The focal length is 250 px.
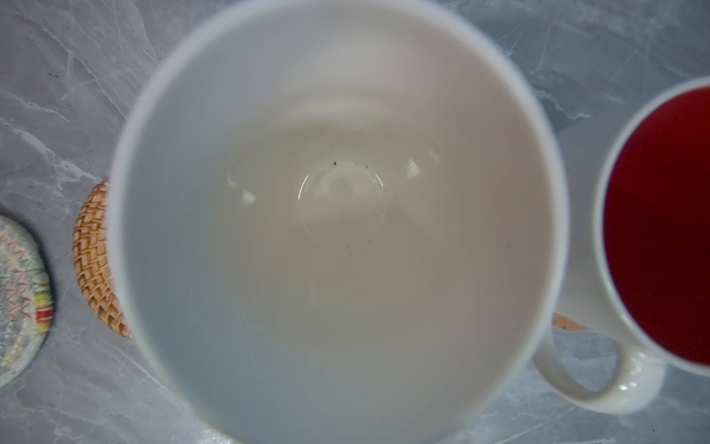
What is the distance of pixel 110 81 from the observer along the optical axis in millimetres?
160

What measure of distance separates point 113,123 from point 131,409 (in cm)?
17.1

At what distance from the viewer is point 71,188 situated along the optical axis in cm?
15.9

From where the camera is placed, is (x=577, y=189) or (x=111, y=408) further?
(x=111, y=408)

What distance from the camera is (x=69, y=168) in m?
0.16

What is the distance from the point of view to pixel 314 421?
6.1 cm

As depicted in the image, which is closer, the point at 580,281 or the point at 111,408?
the point at 580,281

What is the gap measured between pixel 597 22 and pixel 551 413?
0.24m

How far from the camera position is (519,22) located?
0.16 metres

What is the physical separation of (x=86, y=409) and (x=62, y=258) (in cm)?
9.1

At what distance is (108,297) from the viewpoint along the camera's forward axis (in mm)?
153

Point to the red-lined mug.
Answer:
(653,223)

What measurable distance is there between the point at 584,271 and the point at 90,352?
0.846 ft

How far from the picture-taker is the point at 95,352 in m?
0.16

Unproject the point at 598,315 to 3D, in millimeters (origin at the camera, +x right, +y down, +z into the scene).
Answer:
(82, 30, 80)

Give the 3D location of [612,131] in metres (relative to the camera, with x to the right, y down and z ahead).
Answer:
(0.080, -0.024, 0.075)

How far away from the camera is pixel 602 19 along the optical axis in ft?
0.54
